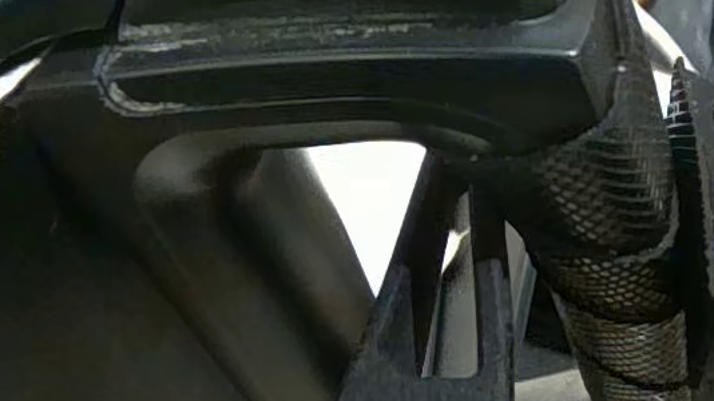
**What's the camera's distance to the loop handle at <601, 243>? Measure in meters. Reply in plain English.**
Looks like 0.103m.

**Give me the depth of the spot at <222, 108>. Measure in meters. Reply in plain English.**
Maybe 0.095m.

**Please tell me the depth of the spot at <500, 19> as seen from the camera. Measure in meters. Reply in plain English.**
Depth: 0.090m.

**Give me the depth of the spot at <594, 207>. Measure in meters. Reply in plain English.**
Somewhere near 0.099m.

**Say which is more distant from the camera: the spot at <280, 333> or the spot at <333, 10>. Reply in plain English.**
I think the spot at <280, 333>.

